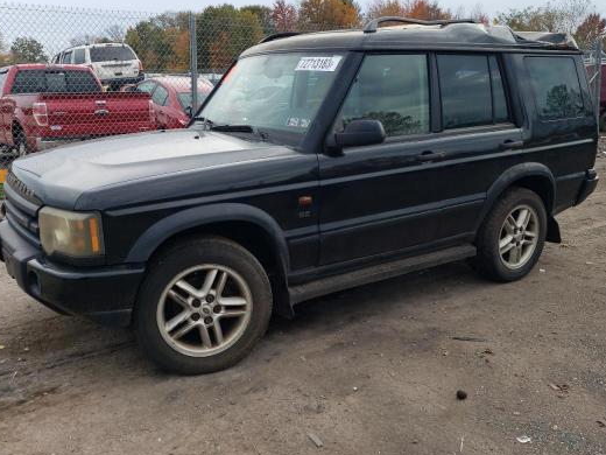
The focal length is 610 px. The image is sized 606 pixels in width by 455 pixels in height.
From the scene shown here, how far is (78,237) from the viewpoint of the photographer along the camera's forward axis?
3.07 meters

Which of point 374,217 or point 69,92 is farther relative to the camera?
point 69,92

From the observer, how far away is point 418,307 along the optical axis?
458cm

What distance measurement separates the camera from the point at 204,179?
335 centimetres

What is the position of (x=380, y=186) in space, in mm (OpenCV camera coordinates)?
(509, -272, 3997)

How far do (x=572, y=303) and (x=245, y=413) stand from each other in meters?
2.81

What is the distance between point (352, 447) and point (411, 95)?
95.4 inches

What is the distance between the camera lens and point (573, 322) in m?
4.32

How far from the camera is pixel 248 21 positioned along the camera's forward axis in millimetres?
9970

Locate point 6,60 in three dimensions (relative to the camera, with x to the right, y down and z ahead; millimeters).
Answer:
(-4411, -2488, 9067)

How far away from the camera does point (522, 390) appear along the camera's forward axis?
3.40 meters

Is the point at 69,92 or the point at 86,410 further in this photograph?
the point at 69,92

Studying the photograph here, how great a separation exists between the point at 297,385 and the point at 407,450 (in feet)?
2.58

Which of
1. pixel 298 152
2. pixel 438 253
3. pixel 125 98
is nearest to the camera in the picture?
pixel 298 152

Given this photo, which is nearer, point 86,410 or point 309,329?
point 86,410

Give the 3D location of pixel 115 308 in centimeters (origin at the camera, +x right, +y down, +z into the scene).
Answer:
(-98, 43, 322)

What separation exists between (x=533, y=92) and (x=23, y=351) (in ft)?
13.8

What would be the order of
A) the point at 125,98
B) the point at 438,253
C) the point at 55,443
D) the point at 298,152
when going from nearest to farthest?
the point at 55,443 → the point at 298,152 → the point at 438,253 → the point at 125,98

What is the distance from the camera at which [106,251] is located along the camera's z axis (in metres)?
3.12

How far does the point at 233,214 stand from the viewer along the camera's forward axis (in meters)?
3.40

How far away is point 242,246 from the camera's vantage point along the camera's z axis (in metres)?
3.70

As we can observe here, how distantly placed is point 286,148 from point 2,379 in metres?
2.12

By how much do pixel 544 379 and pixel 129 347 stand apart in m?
2.53
